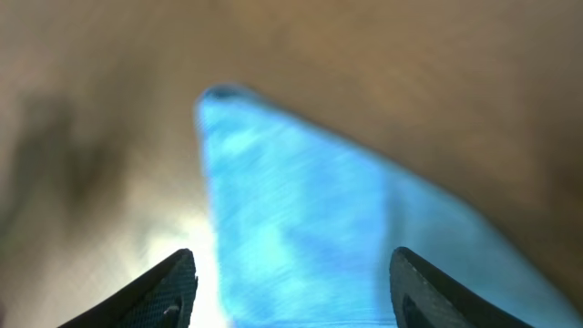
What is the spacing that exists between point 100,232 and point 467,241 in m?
0.314

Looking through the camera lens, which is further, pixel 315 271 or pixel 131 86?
pixel 131 86

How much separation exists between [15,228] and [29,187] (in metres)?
0.041

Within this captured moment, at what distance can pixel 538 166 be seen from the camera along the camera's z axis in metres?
0.222

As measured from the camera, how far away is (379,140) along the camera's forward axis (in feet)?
0.809

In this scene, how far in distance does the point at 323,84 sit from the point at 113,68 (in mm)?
222

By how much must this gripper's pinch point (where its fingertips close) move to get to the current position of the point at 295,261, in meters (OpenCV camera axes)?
(0.006, 0.045, 0.143)

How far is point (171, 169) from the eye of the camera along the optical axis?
10.78 inches

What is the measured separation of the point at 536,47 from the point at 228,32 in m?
0.271

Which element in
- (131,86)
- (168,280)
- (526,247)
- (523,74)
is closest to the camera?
(168,280)

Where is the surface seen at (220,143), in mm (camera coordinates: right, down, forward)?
(-61, -17, 268)

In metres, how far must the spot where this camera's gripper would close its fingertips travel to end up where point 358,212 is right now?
0.153

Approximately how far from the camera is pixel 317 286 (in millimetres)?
231

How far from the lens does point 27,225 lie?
11.34 inches

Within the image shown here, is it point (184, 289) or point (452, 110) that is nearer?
point (184, 289)

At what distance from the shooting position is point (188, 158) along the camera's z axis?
273 millimetres

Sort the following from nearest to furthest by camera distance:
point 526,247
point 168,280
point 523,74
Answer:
point 168,280 → point 526,247 → point 523,74

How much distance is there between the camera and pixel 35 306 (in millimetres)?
269

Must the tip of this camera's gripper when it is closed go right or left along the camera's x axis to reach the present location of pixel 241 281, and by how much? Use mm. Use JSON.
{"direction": "left", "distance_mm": 38}

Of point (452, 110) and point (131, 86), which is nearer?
point (452, 110)

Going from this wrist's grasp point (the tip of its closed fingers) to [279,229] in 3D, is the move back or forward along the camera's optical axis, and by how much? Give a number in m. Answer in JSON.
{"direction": "forward", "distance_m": 0.150}

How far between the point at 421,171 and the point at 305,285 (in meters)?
0.129

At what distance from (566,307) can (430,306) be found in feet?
0.717

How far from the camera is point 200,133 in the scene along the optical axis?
10.87 inches

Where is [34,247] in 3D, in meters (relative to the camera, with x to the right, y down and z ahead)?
(-0.245, 0.082, 0.282)

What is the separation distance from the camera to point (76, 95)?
310 mm

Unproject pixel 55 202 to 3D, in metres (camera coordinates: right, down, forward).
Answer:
(-0.230, 0.039, 0.288)
